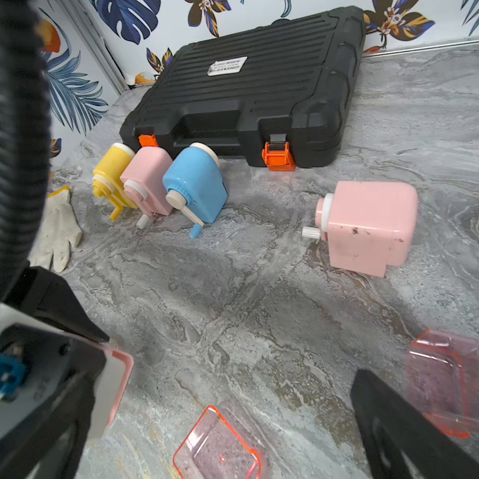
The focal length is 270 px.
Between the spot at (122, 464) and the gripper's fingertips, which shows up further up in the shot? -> the gripper's fingertips
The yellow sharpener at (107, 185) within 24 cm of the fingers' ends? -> nope
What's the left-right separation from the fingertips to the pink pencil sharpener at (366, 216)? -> right: 11.4 cm
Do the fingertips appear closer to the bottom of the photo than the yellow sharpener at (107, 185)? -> yep
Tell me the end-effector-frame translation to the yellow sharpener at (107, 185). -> left: 18.1 cm, down: 3.2 cm, forward: 33.0 cm
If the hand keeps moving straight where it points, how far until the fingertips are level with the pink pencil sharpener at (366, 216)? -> 14.2 cm
